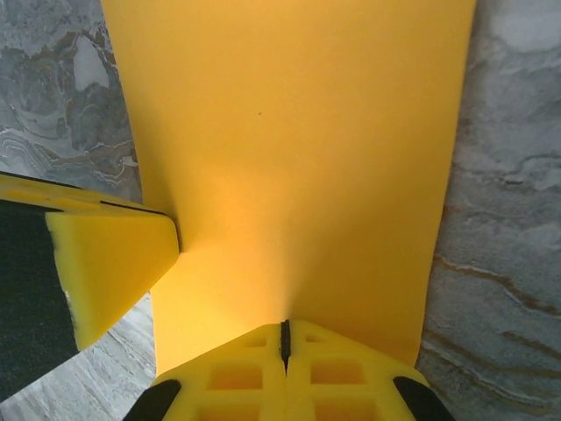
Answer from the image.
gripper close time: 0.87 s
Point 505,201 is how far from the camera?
approximately 6.1 cm
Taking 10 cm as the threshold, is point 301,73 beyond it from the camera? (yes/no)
no
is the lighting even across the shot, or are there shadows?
uneven, with soft shadows
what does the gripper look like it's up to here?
hovering over a flat sheet, task unclear
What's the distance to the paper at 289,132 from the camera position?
approximately 7.9 cm
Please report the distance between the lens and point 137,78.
approximately 10.5 cm
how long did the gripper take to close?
0.87 s
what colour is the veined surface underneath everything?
grey with brownish veins
